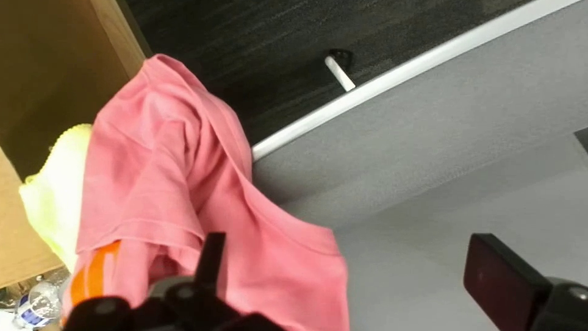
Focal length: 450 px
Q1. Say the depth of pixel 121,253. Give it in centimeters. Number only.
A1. 21.0

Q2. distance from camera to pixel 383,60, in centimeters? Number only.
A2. 129.3

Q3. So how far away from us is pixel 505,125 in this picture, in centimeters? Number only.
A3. 24.6

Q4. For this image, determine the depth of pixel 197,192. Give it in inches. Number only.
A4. 9.3

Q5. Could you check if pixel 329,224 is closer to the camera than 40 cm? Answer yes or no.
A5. Yes.

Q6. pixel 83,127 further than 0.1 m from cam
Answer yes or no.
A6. Yes.

